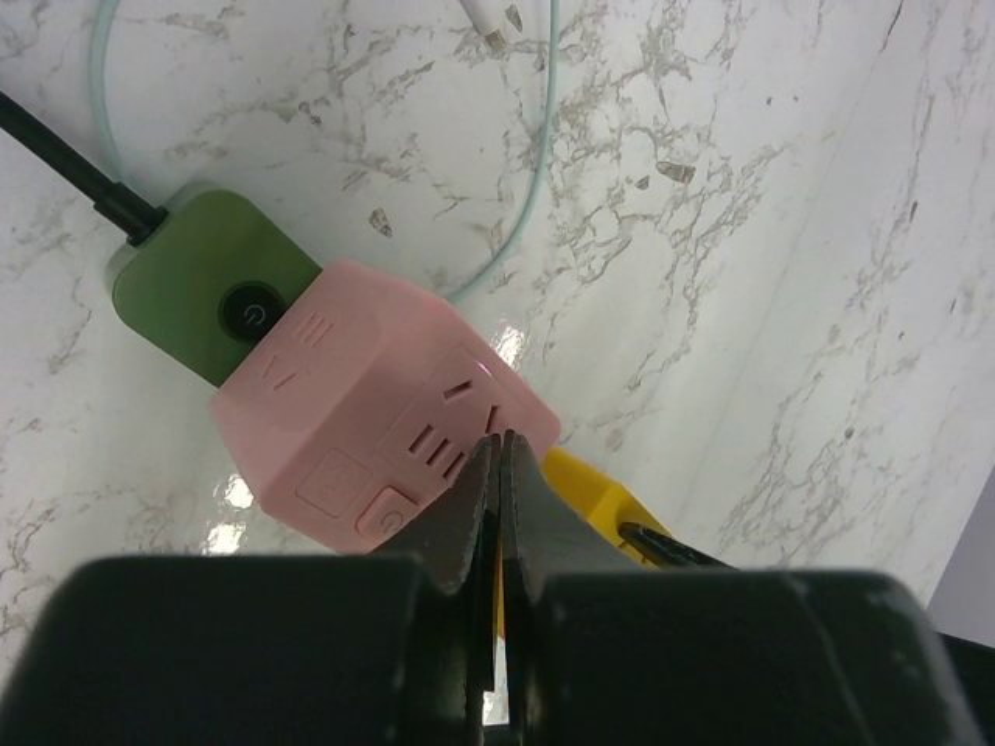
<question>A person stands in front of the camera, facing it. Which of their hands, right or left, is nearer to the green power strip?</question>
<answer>Right.</answer>
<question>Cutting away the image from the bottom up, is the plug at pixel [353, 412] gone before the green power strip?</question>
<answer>Yes.</answer>
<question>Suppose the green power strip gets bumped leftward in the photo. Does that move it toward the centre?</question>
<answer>No.</answer>
